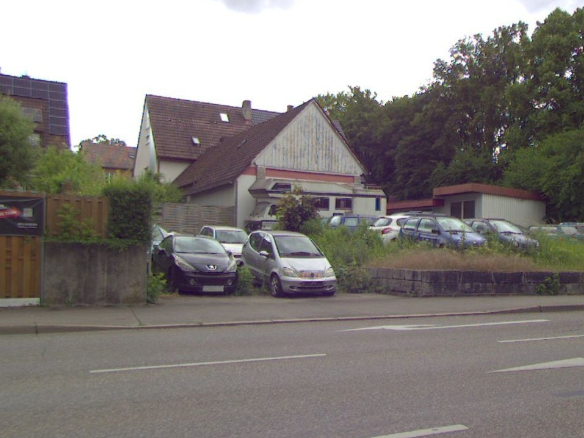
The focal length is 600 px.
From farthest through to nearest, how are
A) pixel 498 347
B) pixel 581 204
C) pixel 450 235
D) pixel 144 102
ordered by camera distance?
1. pixel 144 102
2. pixel 581 204
3. pixel 450 235
4. pixel 498 347

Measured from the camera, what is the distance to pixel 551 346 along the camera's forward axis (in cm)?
820

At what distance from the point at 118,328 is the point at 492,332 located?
19.5 ft

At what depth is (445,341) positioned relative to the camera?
8535 millimetres

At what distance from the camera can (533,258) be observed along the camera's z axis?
17555 mm

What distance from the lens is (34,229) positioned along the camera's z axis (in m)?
12.4

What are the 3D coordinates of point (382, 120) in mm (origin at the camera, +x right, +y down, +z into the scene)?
(9178, -9416, 59591)

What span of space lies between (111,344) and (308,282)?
7.99 m

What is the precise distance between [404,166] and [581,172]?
22170mm

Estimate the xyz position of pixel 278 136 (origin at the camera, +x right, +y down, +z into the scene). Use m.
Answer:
(-0.65, -4.21, 32.25)

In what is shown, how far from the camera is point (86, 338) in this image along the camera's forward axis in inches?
338

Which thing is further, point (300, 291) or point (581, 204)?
point (581, 204)

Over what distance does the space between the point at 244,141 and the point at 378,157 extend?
99.6 feet

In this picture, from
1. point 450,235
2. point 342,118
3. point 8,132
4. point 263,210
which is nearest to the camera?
point 450,235

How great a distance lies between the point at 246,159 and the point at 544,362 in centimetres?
2533

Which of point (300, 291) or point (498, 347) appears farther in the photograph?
point (300, 291)

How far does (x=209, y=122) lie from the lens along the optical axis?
5221 cm

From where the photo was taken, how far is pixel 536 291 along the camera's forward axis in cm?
1591

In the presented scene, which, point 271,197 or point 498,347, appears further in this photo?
point 271,197

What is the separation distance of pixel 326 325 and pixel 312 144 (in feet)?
77.7

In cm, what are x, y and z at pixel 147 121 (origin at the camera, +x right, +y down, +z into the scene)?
(-1139, -752, 4980)

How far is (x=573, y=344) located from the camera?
8444 mm

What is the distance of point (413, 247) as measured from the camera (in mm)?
16650
